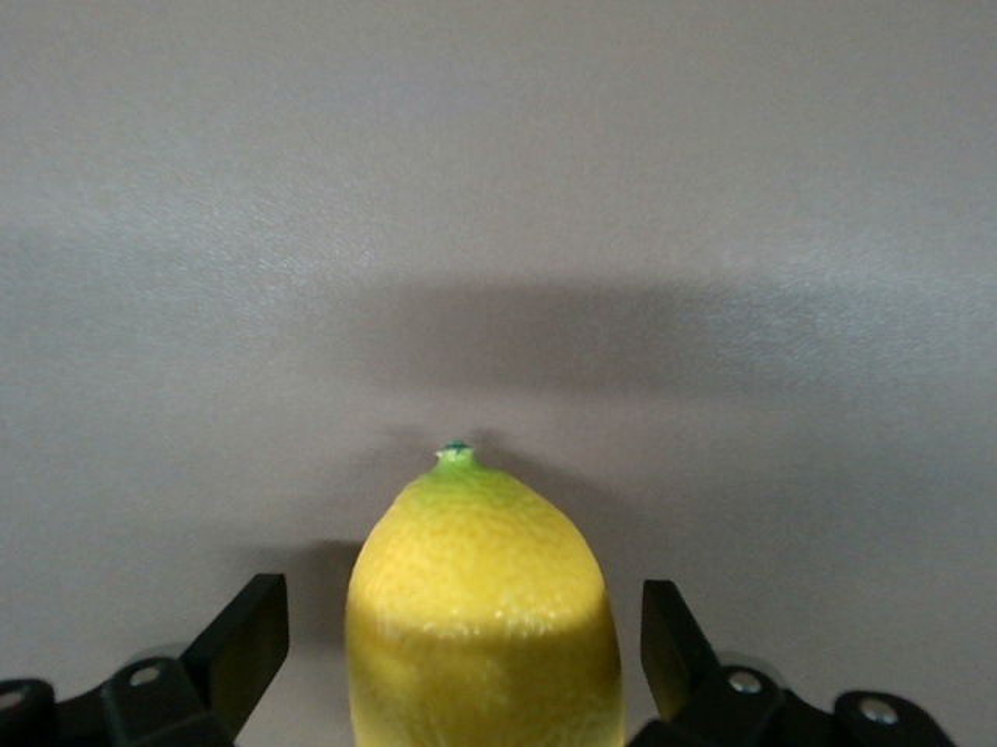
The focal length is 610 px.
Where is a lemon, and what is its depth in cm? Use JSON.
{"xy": [483, 634], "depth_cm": 11.6}
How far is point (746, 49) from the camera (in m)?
0.153
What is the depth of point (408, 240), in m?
0.155
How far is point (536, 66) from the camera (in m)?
0.151
